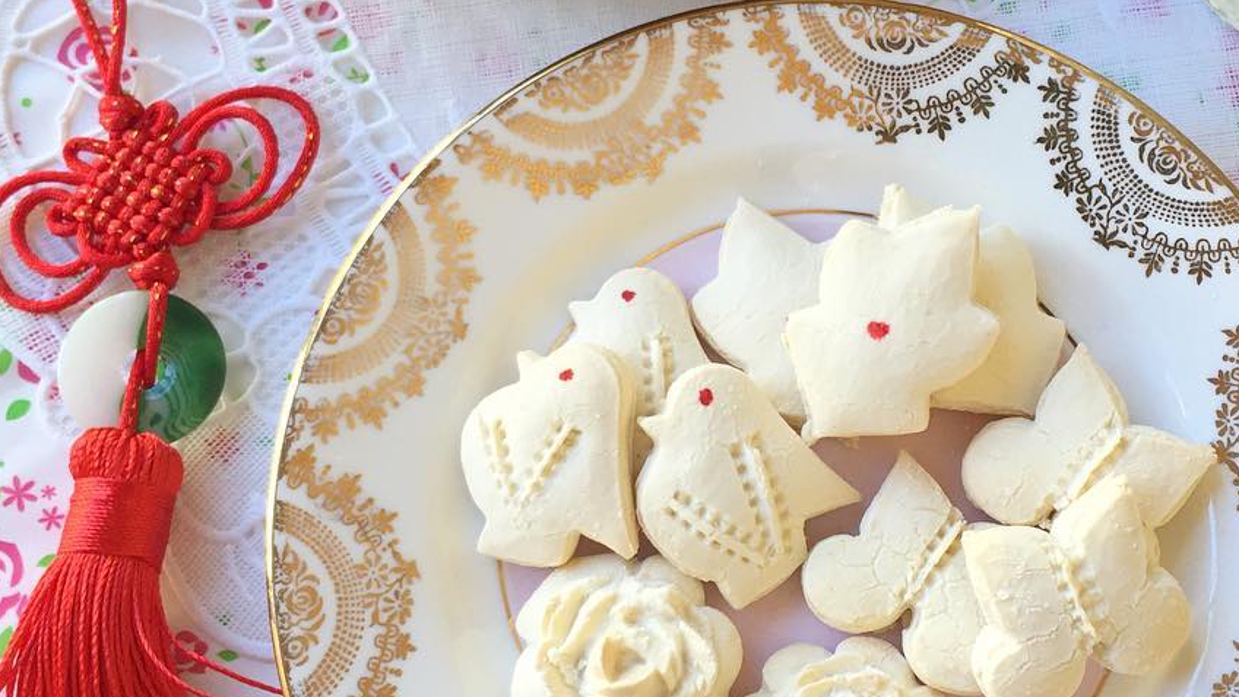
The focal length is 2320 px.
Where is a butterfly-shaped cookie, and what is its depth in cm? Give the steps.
Pixel: (1071, 601)
Edges: (973, 677), (1153, 534)
Size in the image = √((1153 - 973)² + (677 - 534)²) = 230 px
Real size ≈ 3.6 cm
Depth = focal length × real size / size in the image = 2320 × 3.6 / 230 = 36.3 cm
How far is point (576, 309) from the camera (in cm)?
38.6
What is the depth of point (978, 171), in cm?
39.3
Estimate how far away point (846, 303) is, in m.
0.370
